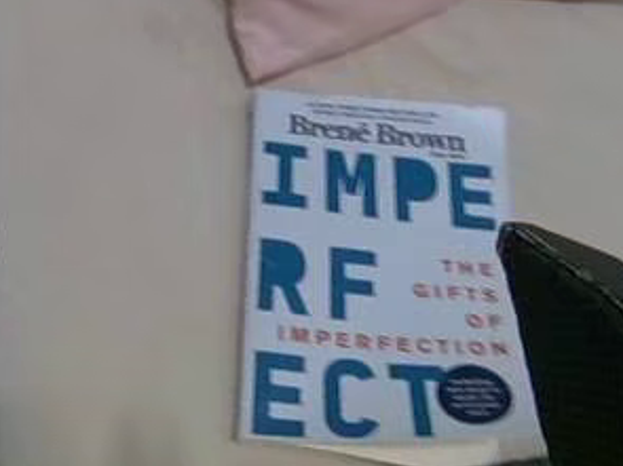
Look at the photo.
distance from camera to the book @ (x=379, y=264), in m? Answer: 0.484 meters
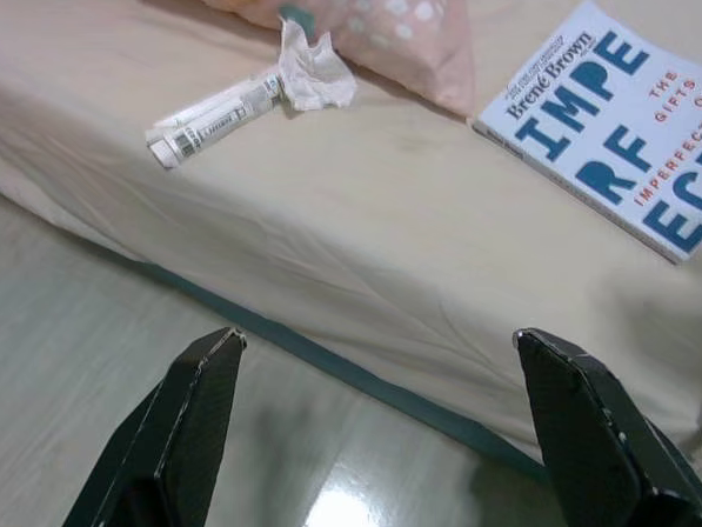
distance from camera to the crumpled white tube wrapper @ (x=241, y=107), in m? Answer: 0.408 meters
